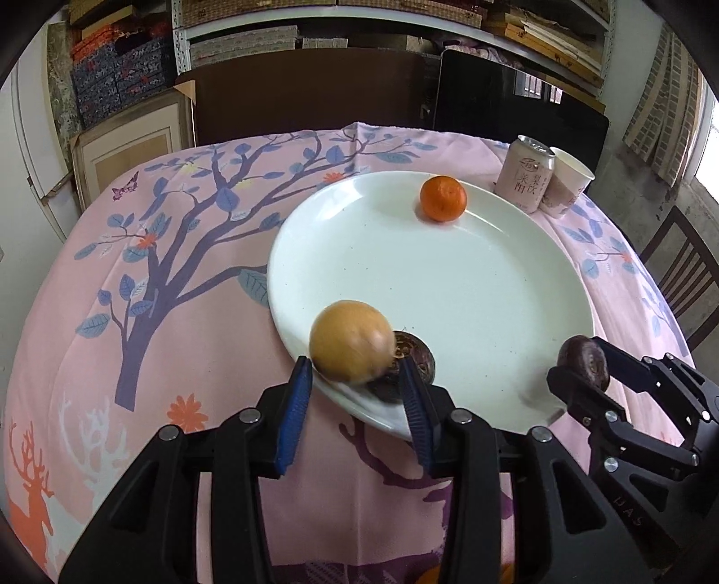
Coming at the paper cup from the same side as the pale yellow round fruit located at (350, 335): is that the right or left in the camera image? -> left
Does the paper cup fail to be nearer the lens than the dark fruit located at (580, 353)? -> yes
Were the pale yellow round fruit located at (350, 335) and the dark fruit located at (580, 353) swapped, would the camera then see the pale yellow round fruit located at (350, 335) to the left or right of the dark fruit located at (580, 353)? -> right
Reading the picture as a north-up map, is the dark fruit located at (580, 353) further north than the paper cup? -> no
If the photo were flipped upside down, which of the paper cup or the dark fruit located at (580, 353) would end up nearer the top edge? -> the dark fruit
